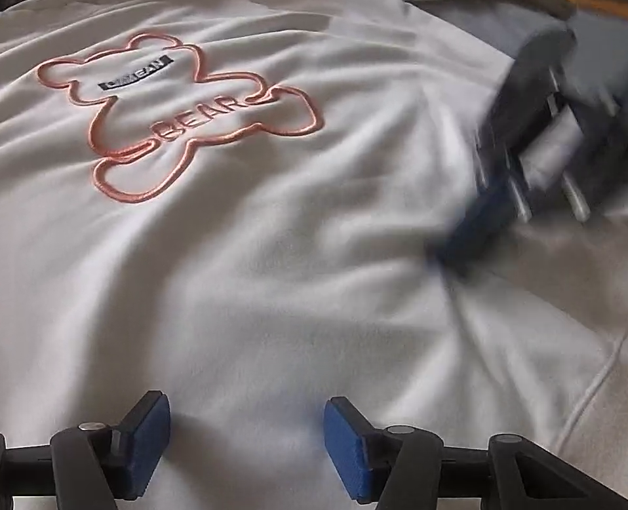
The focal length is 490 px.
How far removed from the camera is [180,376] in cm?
15.8

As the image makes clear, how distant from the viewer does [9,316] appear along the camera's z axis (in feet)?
0.526

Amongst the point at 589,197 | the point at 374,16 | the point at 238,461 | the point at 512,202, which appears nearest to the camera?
the point at 238,461

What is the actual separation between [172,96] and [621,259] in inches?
10.71

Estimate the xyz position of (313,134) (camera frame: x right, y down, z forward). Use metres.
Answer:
(0.001, -0.065, 0.258)

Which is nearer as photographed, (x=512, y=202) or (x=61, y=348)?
(x=61, y=348)

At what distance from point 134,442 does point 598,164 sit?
0.606 feet

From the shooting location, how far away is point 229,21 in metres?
0.346

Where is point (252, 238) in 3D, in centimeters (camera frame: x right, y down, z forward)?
(-2.5, -0.7, 20.2)

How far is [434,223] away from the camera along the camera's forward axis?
8.99 inches

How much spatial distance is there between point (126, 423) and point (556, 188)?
176 millimetres

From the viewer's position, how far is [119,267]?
0.180 meters

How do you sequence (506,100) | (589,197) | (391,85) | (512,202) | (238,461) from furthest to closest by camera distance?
(391,85)
(506,100)
(512,202)
(589,197)
(238,461)

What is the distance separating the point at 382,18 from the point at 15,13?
1.022 ft

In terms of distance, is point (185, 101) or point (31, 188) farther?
point (185, 101)

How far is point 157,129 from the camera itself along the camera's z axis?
244 millimetres

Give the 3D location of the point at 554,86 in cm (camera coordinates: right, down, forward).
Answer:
(11.8, -8.2, 20.8)

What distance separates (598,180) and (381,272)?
9.7 cm

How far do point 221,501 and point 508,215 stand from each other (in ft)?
0.535

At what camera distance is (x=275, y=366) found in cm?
16.6

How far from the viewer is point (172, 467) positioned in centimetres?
13.7

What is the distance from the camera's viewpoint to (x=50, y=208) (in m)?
0.199
